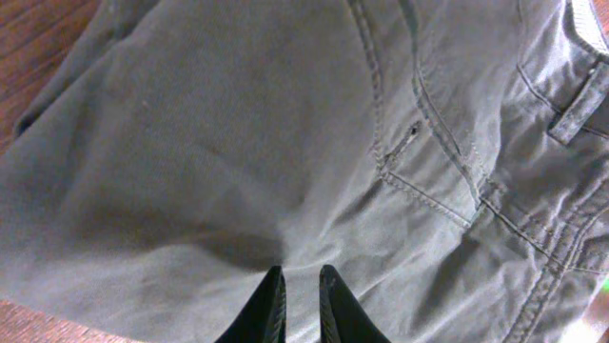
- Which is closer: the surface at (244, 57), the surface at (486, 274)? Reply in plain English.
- The surface at (244, 57) is the nearer one.
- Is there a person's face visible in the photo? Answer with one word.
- No
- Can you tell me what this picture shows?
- A grey garment with visible stitching, seams and a belt loop lies spread over a reddish-brown surface, with dark gripper tips at the bottom edge.
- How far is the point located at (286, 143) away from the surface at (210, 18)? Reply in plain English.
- The distance is about 1.9 inches.
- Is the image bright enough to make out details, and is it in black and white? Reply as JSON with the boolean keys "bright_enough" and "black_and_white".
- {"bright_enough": true, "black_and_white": false}
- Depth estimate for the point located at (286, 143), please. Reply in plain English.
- Roughly 4.4 inches.
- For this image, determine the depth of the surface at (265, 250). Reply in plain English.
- It's about 4.5 inches away.
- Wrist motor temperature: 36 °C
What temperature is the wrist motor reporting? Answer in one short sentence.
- The wrist motor is reporting 36 °C.
